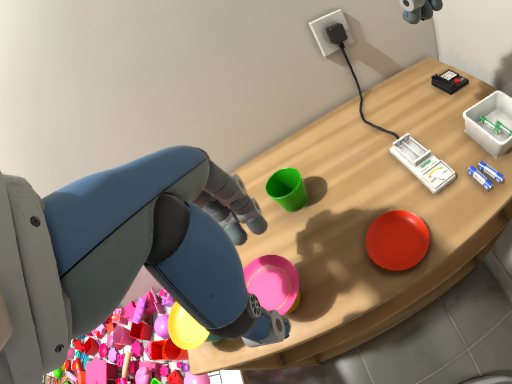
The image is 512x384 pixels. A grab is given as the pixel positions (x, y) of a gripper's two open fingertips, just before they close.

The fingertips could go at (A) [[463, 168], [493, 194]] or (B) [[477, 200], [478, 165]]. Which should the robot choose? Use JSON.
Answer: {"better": "A", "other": "blocked"}

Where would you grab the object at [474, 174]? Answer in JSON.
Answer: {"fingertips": [[464, 167], [494, 193]]}

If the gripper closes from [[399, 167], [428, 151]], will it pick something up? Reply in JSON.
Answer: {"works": true}

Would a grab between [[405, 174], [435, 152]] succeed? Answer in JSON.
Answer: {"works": true}

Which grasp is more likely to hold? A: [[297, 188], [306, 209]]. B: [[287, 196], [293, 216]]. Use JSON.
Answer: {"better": "B", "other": "blocked"}

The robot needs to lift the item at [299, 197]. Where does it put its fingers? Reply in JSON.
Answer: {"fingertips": [[278, 213], [313, 190]]}

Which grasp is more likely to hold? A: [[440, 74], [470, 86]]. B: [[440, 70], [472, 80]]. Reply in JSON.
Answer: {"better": "A", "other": "slips"}

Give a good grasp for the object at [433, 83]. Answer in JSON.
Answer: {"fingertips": [[429, 82], [455, 95]]}

